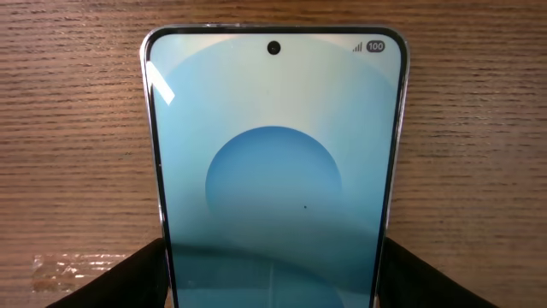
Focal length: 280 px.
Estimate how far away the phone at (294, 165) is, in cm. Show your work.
Physical span ≈ 7.1 cm
Edge pixels: (155, 165), (393, 165)
Apparent span = 393 - 155 = 238 px
Depth = focal length × physical span / apparent span = 280 × 7.1 / 238 = 8.4 cm
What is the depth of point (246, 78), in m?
0.076
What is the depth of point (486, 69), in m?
0.091
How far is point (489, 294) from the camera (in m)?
0.115
